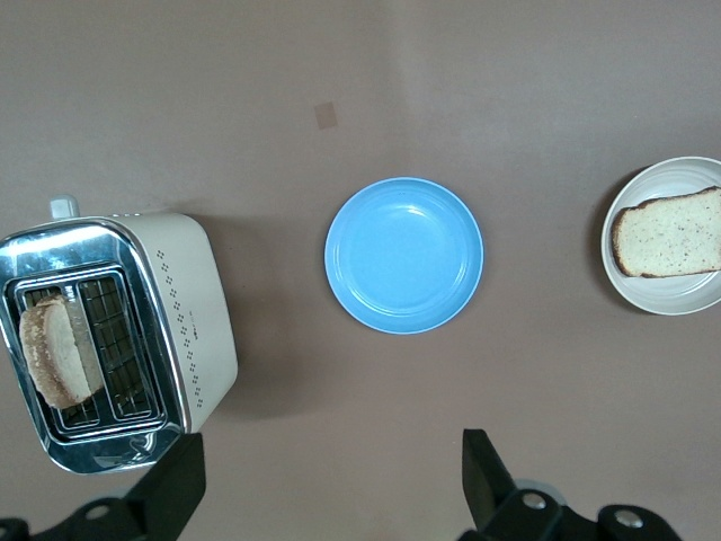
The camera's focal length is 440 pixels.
**Please tell me the depth of the surface at (185, 264) as seen from the camera.
(A) 79.1 centimeters (B) 47.5 centimeters (C) 28.6 centimeters**
(B) 47.5 centimeters

**Length of the straight line joining the surface at (157, 49) and the surface at (139, 425)?
(A) 210.8 centimeters (B) 125.2 centimeters (C) 44.2 centimeters (D) 74.4 centimeters**
(C) 44.2 centimeters

**Depth of the surface at (139, 425) from the viewer?
(A) 42.6 centimeters (B) 19.4 centimeters**
(A) 42.6 centimeters

**How much distance separates the camera from the surface at (603, 321)?
(A) 115.2 centimeters (B) 58.6 centimeters (C) 41.8 centimeters (D) 82.1 centimeters**
(B) 58.6 centimeters

**Can you tell how far the surface at (489, 404) is from the camera?
(A) 60.8 centimeters (B) 120.0 centimeters (C) 467.9 centimeters (D) 237.0 centimeters**
(A) 60.8 centimeters

**What's the distance to the surface at (157, 49) from the camera position?
(A) 86.4 centimeters (B) 53.4 centimeters**
(B) 53.4 centimeters

